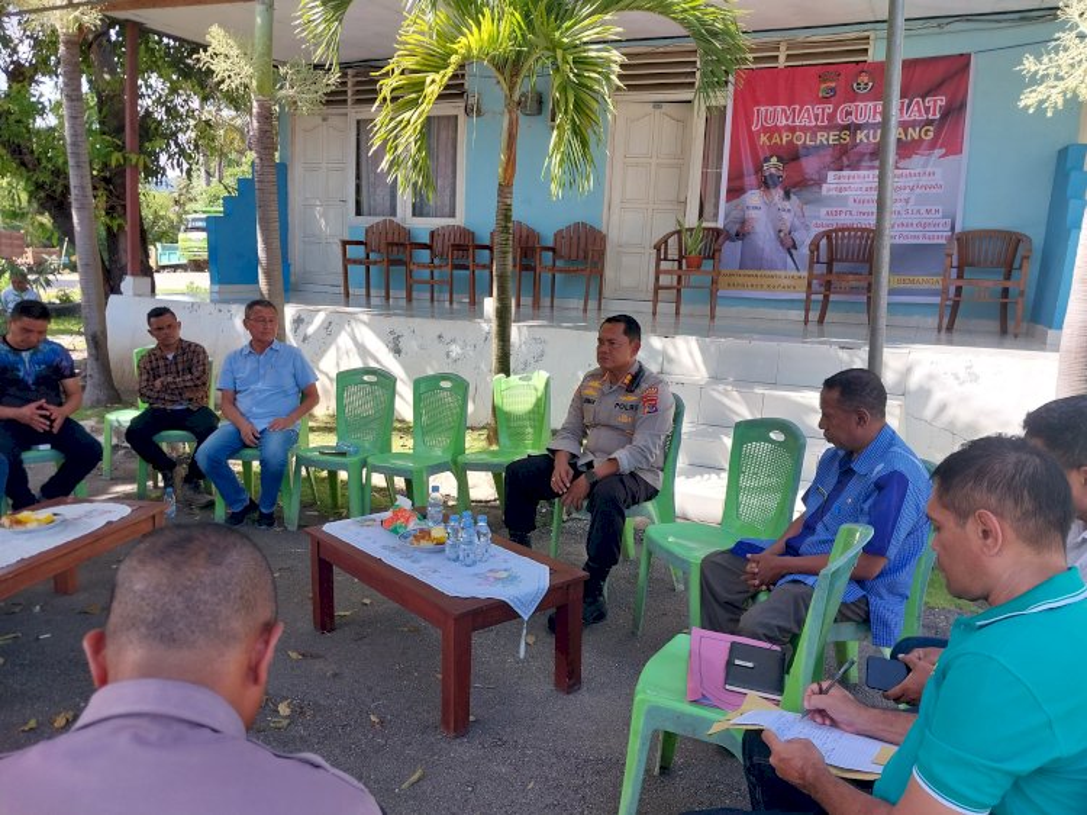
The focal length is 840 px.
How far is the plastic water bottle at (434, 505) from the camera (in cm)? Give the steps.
Edge pixels: (435, 484), (435, 526)
True size ≈ 18.8 cm
Size in the image = 526 − 484 = 42 px
Depth = focal length × true size / size in the image = 840 × 18.8 / 42 = 376.0 cm
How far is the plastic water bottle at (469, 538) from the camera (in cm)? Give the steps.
Edge pixels: (468, 511), (468, 565)
True size ≈ 21.7 cm
Size in the image = 565 − 511 = 54 px
Depth = focal length × true size / size in the image = 840 × 21.7 / 54 = 337.6 cm
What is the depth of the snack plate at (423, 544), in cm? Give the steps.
Edge pixels: (398, 540), (445, 540)
True size ≈ 19.2 cm
Size in the image = 445 − 398 = 47 px
Depth = focal length × true size / size in the image = 840 × 19.2 / 47 = 343.1 cm
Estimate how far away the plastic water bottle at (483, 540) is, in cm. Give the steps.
Edge pixels: (481, 514), (483, 560)
True size ≈ 18.8 cm
Size in the image = √((483 − 481)² + (560 − 514)²) = 46 px
Depth = focal length × true size / size in the image = 840 × 18.8 / 46 = 343.3 cm
